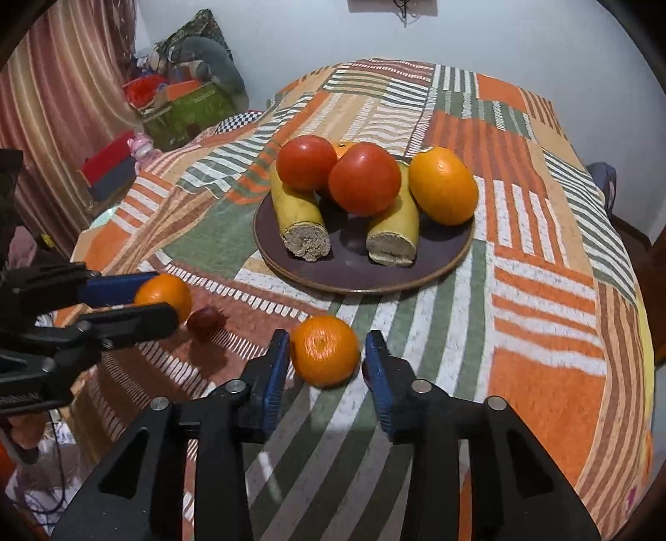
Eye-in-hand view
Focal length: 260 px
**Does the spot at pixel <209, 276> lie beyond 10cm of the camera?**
Yes.

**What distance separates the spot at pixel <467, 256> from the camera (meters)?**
Approx. 0.174m.

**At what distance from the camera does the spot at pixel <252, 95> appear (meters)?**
Approx. 1.271m.

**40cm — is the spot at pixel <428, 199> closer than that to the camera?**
Yes.

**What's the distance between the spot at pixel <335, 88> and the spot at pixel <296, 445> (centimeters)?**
Approx. 52.7cm.

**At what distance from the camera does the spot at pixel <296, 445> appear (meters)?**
Approx. 0.110m.

